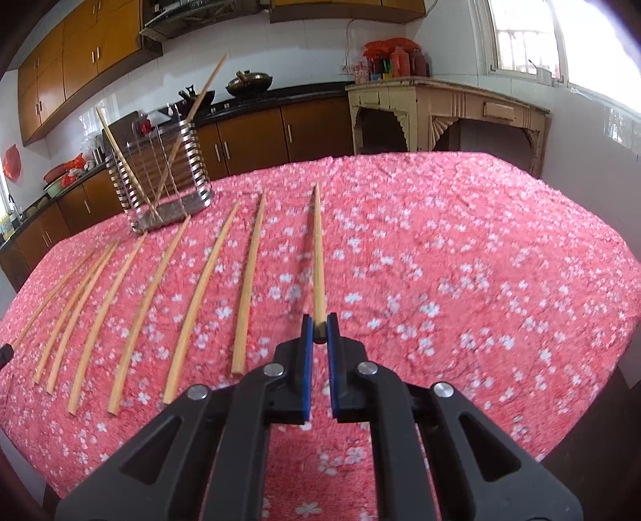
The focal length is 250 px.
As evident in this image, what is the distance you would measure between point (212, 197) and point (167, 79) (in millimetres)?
1897

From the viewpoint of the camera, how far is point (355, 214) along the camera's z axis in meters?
0.252

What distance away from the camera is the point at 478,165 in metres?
0.390

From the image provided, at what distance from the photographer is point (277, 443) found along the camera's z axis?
0.307 feet

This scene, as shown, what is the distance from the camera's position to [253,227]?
0.839 feet

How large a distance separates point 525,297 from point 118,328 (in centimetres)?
33.4

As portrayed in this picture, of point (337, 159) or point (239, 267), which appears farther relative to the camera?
point (337, 159)

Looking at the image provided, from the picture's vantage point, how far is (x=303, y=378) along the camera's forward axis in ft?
0.229

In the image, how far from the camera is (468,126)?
121.7 cm

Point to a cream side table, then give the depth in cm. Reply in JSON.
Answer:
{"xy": [445, 117], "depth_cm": 61.1}

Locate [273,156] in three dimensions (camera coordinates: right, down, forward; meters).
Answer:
(-0.270, -0.617, 1.338)

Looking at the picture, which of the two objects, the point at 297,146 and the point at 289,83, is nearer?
the point at 297,146

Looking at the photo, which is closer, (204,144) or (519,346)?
(519,346)

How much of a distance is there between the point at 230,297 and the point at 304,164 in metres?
0.323

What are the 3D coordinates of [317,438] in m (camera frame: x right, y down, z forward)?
(-0.001, 0.084, 0.095)

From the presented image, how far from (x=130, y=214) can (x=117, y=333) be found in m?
0.208

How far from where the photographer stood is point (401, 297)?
15.9 cm

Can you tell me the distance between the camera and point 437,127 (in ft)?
2.074
